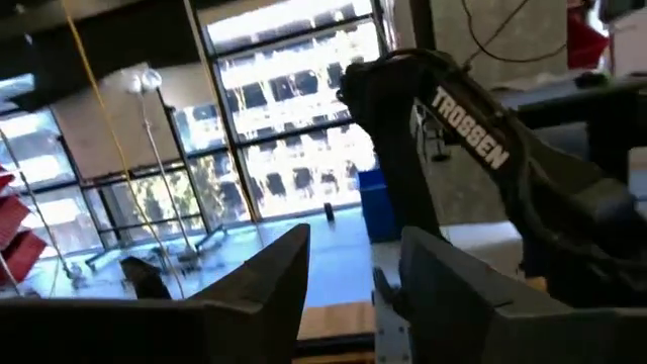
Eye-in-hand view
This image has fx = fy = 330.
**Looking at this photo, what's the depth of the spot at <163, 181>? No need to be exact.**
It's 2.9 meters away.

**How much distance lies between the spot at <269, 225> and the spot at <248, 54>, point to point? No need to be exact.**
The distance is about 1.5 meters.

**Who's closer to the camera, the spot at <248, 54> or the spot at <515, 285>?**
The spot at <515, 285> is nearer.

